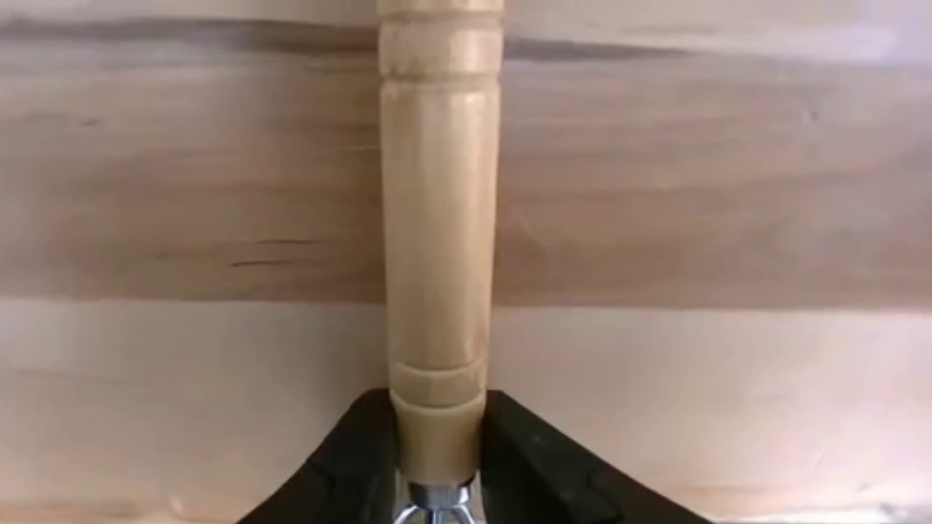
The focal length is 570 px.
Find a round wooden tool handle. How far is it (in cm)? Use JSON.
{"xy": [441, 33], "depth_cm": 7.1}
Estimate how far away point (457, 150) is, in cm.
7.6
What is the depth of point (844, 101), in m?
0.092
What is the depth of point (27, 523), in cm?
9.9
